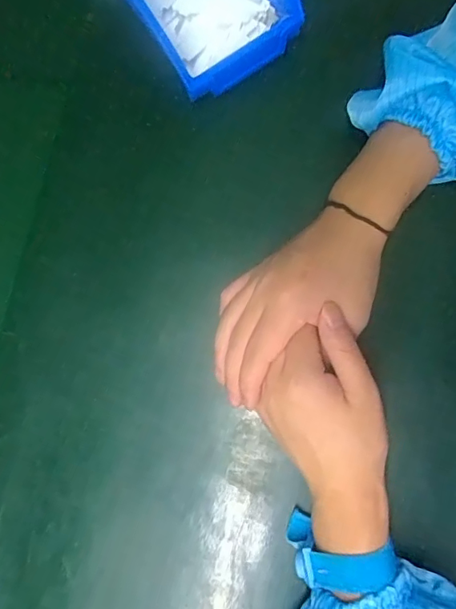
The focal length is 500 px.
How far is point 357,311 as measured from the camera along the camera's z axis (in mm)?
318

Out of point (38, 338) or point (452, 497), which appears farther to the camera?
point (38, 338)

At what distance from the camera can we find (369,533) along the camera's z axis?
30.0 centimetres

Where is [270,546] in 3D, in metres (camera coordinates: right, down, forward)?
(0.029, 0.162, 0.352)

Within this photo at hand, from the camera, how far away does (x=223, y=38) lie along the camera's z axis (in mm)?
376

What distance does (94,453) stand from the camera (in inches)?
14.65

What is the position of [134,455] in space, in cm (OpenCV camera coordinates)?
(-6.6, 10.6, 36.8)

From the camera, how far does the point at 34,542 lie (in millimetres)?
367

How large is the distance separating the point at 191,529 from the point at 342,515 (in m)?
0.112

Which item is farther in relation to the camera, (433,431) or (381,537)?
(433,431)

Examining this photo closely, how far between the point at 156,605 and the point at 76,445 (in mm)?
119

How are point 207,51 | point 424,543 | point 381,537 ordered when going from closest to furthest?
point 381,537 → point 424,543 → point 207,51

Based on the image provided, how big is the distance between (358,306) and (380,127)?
128 mm

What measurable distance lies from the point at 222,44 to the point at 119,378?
0.265 metres

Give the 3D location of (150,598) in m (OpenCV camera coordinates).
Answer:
(-0.051, 0.196, 0.355)

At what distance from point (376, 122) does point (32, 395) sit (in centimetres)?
31.6

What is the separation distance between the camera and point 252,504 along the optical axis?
357 mm

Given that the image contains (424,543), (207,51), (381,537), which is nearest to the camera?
(381,537)

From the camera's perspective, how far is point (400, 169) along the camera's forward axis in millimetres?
325

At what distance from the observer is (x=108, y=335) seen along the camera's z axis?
37.9 centimetres

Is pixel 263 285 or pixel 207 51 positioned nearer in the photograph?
pixel 263 285

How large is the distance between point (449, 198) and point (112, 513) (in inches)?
12.90

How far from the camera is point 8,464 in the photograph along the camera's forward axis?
14.87 inches
